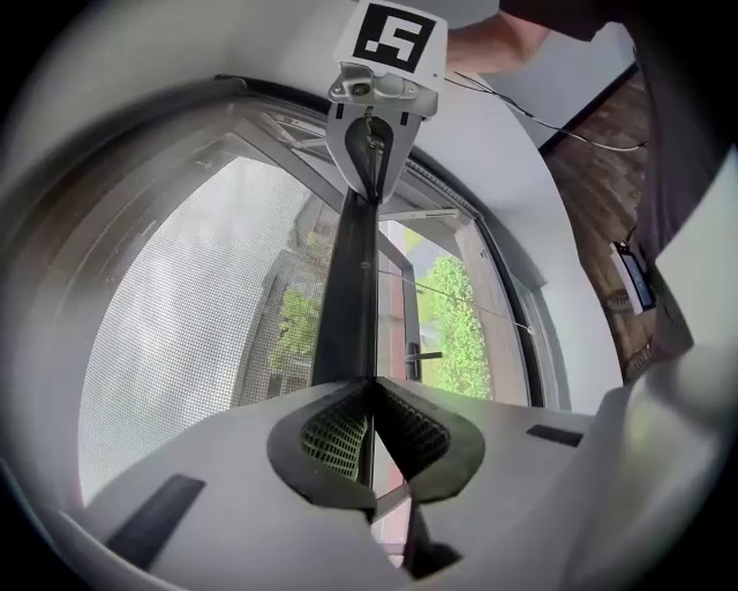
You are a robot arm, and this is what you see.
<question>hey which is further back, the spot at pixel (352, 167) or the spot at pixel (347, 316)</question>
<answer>the spot at pixel (352, 167)</answer>
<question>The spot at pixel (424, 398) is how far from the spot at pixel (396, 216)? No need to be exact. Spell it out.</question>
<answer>fifty-seven centimetres</answer>
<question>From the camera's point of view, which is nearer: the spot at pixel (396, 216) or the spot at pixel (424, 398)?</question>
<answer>the spot at pixel (424, 398)</answer>
